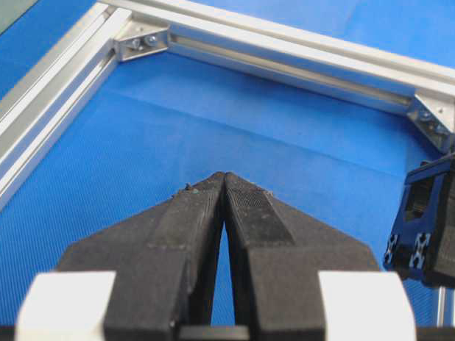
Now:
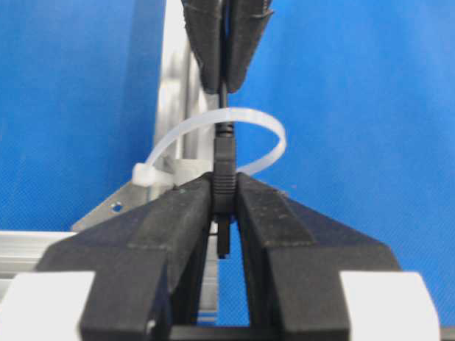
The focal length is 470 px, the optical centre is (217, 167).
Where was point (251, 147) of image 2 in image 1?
out of view
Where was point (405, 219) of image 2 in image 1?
out of view
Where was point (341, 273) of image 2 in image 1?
on the gripper
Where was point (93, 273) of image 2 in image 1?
on the gripper
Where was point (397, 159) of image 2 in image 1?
out of view
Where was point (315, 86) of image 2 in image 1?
out of view
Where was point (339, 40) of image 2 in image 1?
out of view
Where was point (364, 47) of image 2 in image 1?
out of view
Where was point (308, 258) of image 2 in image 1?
on the gripper
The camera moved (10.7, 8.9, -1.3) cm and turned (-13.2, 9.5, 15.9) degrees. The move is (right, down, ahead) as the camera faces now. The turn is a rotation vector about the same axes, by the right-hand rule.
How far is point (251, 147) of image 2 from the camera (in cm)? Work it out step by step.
Same point in image 1: out of view, so can't triangulate
Depth by eye: about 23.4 cm
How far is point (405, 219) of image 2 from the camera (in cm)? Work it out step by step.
Same point in image 1: out of view, so can't triangulate
Depth by eye: about 22.1 cm
